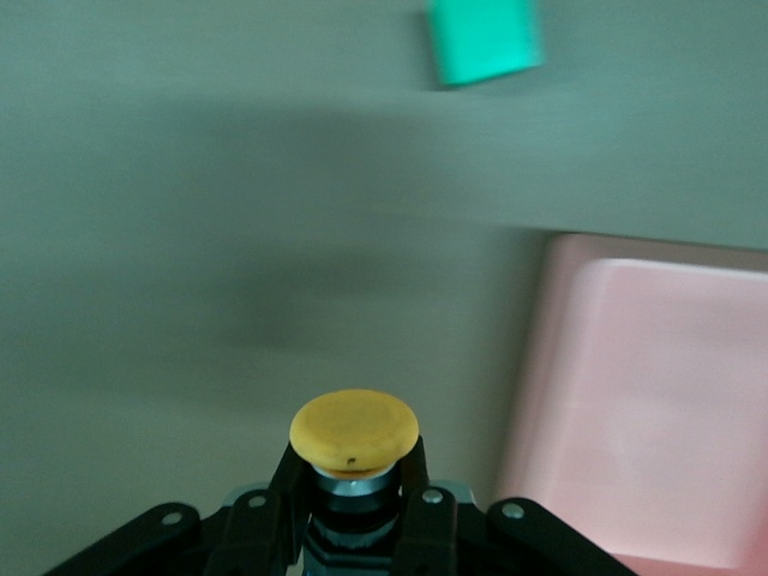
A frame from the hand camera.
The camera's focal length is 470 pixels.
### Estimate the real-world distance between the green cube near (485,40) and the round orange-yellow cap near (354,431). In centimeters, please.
About 22.8cm

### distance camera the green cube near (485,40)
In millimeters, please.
About 259mm

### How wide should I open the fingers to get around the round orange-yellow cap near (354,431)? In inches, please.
About 1.6in

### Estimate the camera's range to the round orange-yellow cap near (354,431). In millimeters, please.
About 141mm

